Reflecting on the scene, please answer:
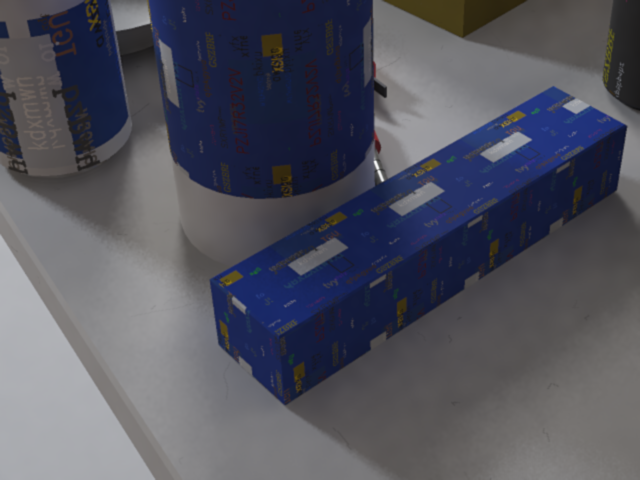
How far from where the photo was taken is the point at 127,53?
0.616 meters

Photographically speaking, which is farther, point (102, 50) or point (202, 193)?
point (102, 50)

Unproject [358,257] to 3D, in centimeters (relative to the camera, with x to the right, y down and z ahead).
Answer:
(1.5, 0.7, 44.5)

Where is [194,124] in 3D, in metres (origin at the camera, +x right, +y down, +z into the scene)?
(-0.049, -0.045, 0.457)

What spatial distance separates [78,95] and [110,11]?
0.041m

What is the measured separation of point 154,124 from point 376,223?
6.62 inches

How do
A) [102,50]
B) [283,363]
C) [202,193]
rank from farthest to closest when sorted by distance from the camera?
[102,50] → [202,193] → [283,363]

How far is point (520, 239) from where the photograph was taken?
492 millimetres

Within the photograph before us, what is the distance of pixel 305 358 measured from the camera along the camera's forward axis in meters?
0.431

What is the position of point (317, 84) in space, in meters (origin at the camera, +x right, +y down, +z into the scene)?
(-0.001, -0.059, 0.440)

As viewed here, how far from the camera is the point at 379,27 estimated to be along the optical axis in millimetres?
643

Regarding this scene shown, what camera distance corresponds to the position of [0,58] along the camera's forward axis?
0.503 metres

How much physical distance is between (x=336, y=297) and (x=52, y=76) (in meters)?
0.173

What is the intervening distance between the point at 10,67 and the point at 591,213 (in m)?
0.261

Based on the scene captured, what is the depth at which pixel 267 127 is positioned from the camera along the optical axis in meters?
0.446

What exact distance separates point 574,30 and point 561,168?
174 mm

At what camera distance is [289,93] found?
43.8cm

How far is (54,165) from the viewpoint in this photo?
53.9cm

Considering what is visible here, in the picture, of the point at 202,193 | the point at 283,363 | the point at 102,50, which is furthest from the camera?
the point at 102,50

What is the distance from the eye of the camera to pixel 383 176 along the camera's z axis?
528 millimetres

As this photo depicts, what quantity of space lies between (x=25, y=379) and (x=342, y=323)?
121.4cm

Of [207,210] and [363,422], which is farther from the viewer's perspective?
[207,210]
